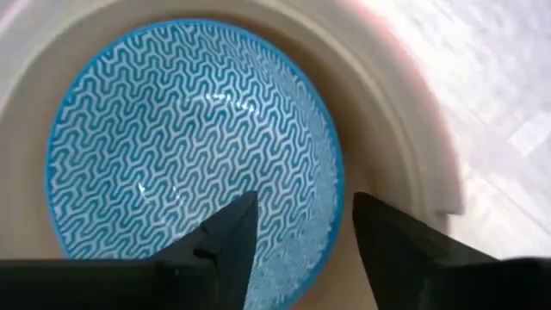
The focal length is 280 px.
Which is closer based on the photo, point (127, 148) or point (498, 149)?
point (127, 148)

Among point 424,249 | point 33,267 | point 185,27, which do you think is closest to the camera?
point 33,267

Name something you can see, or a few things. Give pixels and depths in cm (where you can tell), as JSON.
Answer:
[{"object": "blue patterned bowl", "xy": [173, 146], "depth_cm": 11.4}, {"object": "grey-beige bowl", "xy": [370, 113]}]

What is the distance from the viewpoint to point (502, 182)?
173 millimetres

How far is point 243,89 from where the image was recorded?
11.0 cm

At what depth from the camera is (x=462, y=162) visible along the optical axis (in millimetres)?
178

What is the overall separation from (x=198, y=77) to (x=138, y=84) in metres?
0.024

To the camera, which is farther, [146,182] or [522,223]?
[522,223]

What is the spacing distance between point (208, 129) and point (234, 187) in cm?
2.6

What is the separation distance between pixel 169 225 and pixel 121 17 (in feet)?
0.279

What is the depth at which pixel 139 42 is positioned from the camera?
104 millimetres

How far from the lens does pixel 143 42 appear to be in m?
0.104

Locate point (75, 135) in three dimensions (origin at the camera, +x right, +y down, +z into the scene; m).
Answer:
(-0.078, -0.008, 0.108)

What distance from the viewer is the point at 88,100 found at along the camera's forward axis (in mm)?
107

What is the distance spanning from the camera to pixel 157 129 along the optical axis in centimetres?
11.3

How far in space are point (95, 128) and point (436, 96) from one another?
192 millimetres

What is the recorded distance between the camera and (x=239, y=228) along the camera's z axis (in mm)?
77

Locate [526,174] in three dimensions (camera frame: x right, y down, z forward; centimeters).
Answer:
(15.4, 1.1, 17.0)
